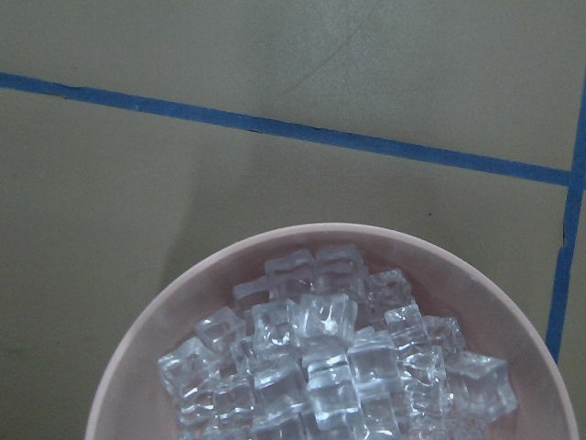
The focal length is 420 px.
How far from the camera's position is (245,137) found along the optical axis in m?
0.278

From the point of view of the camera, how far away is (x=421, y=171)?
0.904 feet

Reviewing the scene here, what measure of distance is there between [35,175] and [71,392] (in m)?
0.143

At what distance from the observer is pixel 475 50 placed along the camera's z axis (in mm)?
280

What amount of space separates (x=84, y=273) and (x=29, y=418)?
98 mm

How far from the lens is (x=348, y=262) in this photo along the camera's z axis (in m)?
0.212

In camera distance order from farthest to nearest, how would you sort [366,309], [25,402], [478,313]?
[25,402], [366,309], [478,313]

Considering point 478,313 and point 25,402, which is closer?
point 478,313

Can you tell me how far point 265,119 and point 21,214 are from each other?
0.562 ft

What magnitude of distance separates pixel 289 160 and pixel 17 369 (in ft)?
0.724

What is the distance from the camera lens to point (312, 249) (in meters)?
0.209

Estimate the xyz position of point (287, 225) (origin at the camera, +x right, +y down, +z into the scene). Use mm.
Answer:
(-5, 5, 275)

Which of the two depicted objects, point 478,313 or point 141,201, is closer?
point 478,313

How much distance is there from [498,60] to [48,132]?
0.301 meters

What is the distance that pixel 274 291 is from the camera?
21.4cm

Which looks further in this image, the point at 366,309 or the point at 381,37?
the point at 381,37

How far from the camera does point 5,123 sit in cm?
27.9

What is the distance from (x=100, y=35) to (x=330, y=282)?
225 millimetres

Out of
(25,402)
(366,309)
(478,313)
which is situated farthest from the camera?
(25,402)

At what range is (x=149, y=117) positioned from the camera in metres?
0.279

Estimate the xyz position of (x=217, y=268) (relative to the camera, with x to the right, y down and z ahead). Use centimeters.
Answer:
(-3.3, 2.2, 18.4)

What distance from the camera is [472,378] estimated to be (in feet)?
0.676

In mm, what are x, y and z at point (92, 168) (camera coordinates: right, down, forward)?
(-132, -33, 277)
